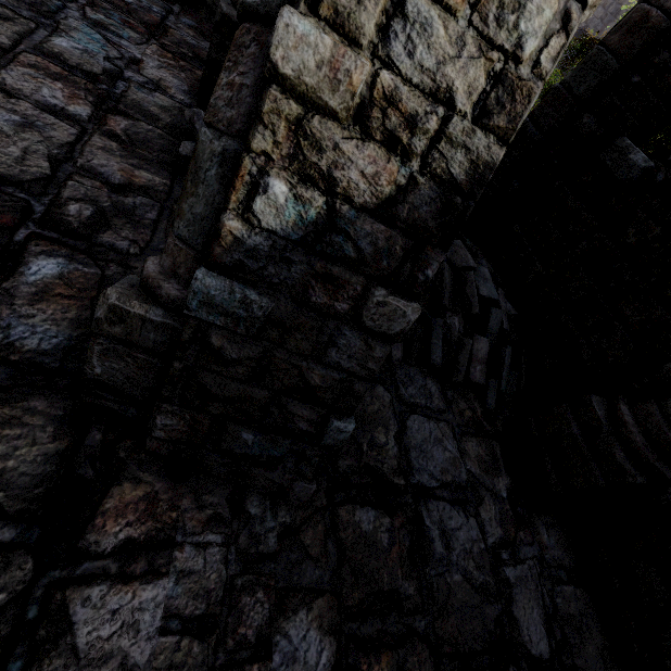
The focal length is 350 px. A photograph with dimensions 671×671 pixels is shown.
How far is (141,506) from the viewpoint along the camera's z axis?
2.30 metres

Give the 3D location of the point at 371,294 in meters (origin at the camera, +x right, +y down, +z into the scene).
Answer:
(0.23, -0.26, 2.18)

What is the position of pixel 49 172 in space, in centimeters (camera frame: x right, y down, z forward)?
(-271, -155, 325)

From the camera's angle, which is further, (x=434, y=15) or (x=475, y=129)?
(x=475, y=129)

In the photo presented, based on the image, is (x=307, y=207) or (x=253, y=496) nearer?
(x=307, y=207)

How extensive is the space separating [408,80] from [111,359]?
243 cm

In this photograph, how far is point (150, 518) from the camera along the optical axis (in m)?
2.30

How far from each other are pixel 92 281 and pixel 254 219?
6.21 feet

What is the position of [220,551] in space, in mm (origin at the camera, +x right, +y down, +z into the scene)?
(-794, 1491, 2412)

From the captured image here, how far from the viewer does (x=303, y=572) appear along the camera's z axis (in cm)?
262

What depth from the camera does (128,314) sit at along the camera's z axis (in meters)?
2.20

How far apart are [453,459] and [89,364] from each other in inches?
148

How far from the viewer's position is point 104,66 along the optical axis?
177 inches

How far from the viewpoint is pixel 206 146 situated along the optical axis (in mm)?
2090

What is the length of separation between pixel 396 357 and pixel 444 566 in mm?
2208

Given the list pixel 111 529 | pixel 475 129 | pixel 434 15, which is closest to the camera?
pixel 434 15

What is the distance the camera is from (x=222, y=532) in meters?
2.47

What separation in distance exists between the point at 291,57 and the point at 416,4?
64 cm

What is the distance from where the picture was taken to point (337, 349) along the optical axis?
7.59 ft

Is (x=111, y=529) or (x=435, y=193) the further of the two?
(x=111, y=529)

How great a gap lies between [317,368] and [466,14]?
2.04 metres

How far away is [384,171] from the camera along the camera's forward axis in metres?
1.91

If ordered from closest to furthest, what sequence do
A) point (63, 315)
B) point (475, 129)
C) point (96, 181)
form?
point (475, 129) < point (63, 315) < point (96, 181)
